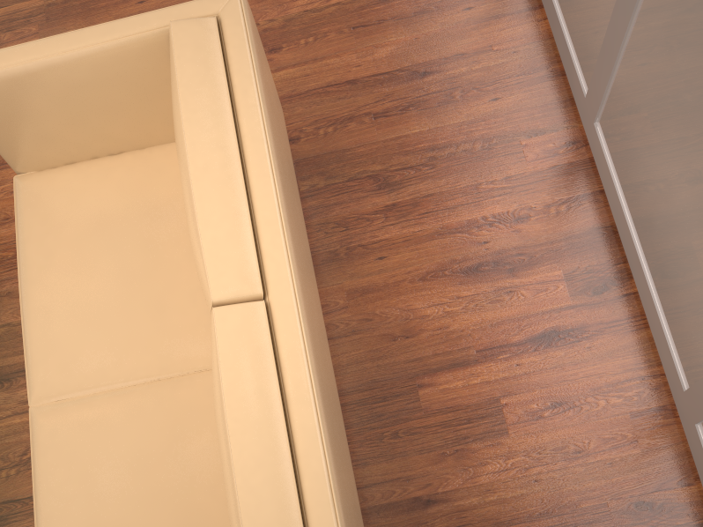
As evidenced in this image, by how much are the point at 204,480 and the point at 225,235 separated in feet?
2.22

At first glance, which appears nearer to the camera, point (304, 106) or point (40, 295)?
point (40, 295)

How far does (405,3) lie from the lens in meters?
3.06

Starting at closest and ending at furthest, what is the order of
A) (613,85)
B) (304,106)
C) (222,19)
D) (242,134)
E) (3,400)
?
(242,134)
(222,19)
(613,85)
(3,400)
(304,106)

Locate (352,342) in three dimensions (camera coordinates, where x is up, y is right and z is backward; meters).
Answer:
(-0.26, 0.00, -2.55)

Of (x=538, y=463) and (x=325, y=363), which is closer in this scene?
(x=325, y=363)

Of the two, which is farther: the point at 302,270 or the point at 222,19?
the point at 222,19

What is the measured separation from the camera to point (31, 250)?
91.3 inches

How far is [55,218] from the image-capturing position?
92.7 inches

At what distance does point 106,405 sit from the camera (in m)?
2.12

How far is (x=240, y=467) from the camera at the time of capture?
159 centimetres

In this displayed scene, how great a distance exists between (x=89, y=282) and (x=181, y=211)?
1.12 feet

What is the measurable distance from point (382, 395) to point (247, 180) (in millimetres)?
909

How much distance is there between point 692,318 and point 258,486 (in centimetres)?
129

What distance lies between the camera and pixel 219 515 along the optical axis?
1971mm

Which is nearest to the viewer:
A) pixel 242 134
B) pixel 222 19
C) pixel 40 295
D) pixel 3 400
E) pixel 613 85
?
pixel 242 134

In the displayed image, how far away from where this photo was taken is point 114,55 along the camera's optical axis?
214cm

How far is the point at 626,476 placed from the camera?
2.30 meters

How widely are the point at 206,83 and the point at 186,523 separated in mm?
1128

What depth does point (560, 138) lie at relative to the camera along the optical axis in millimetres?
2771

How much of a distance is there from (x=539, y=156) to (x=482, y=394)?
0.86m

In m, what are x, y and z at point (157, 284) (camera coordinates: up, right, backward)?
(-0.06, -0.56, -2.25)

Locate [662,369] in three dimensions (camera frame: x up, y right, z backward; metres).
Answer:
(-0.33, 0.96, -2.42)
